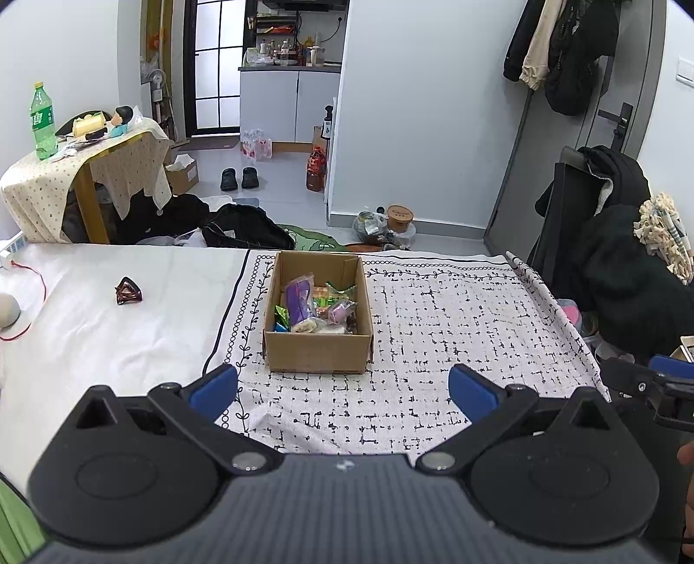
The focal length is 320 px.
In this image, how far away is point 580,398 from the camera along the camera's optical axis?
0.071 metres

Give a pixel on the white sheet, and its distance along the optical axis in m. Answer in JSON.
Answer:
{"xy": [109, 330], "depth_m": 0.477}

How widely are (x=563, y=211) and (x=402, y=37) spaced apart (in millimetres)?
1048

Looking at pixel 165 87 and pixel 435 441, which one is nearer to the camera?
pixel 435 441

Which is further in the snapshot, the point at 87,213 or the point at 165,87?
the point at 165,87

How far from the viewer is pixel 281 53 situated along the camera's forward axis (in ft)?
6.502

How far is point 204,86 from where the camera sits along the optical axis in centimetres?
239.5

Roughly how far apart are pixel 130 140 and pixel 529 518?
93.5 centimetres

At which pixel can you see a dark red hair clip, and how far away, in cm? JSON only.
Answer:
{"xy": [128, 292], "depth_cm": 54.7}

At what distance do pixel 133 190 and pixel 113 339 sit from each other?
84.1 cm

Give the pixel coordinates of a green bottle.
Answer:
[42,119]

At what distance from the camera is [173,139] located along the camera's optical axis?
2.561 metres

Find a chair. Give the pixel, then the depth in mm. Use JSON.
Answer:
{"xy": [561, 223], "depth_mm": 555}

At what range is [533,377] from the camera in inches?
18.53

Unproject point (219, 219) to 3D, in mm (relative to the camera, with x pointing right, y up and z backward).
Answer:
(-490, 274, -1185)

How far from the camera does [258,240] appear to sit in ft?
4.067

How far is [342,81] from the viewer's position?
1.190 m

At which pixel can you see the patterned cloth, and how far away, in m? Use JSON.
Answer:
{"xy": [456, 330], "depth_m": 0.559}

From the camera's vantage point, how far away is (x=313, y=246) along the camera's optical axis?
147.6 centimetres

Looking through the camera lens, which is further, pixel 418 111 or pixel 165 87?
pixel 165 87

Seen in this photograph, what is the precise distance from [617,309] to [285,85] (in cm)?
248.4

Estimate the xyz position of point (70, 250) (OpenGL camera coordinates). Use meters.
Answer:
(-0.727, 0.102, -0.625)

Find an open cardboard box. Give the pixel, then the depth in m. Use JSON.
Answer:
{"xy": [319, 354], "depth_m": 0.435}
